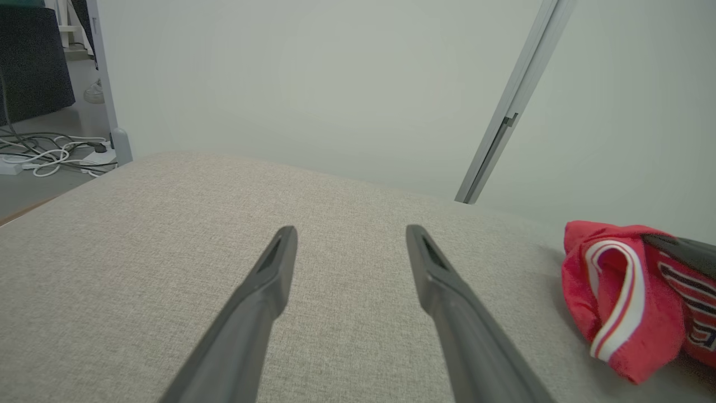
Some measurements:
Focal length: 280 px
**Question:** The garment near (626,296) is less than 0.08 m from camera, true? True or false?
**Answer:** false

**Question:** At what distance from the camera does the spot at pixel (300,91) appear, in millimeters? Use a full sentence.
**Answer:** In this image, the depth of the spot at pixel (300,91) is roughly 654 mm.

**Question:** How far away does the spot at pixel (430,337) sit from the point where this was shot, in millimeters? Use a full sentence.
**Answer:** The spot at pixel (430,337) appears at a camera distance of 213 mm.

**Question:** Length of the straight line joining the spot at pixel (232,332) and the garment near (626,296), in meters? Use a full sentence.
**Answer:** Taking depth into account, the spot at pixel (232,332) and the garment near (626,296) are 0.287 m apart.

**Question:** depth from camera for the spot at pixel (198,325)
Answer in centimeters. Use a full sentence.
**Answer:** Seen from the camera, the spot at pixel (198,325) lies at a depth of 18.7 cm.

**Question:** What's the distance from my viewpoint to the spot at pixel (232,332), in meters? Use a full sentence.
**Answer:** The spot at pixel (232,332) is at a depth of 0.062 m.

